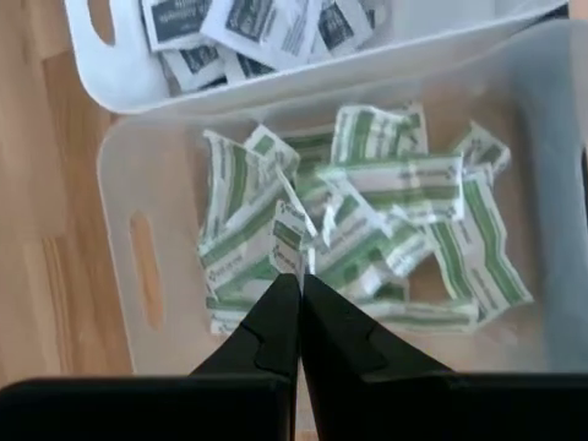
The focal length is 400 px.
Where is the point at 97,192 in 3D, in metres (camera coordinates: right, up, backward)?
(-0.130, 0.018, -0.252)

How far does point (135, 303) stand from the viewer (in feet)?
0.830

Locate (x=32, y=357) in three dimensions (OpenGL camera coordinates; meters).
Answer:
(-0.189, -0.099, -0.270)

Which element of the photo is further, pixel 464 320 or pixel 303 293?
pixel 464 320

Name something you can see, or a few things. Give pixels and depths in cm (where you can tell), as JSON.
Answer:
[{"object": "green-and-white strip", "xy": [289, 233], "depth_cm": 18.9}, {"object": "clear bin", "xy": [420, 342]}]

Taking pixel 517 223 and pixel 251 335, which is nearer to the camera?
pixel 251 335

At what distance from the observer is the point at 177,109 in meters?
0.160

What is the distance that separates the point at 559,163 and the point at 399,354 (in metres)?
0.162

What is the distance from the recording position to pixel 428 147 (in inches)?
8.01

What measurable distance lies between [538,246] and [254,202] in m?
0.141

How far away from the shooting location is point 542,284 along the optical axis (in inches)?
8.07

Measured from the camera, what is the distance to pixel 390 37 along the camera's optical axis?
0.205 m

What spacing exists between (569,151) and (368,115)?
0.087m

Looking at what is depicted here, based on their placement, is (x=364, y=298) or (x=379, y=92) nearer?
(x=379, y=92)

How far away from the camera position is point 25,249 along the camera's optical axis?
0.263 meters

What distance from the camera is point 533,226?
203 mm

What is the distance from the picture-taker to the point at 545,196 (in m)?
0.193

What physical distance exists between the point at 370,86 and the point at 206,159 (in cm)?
10.9
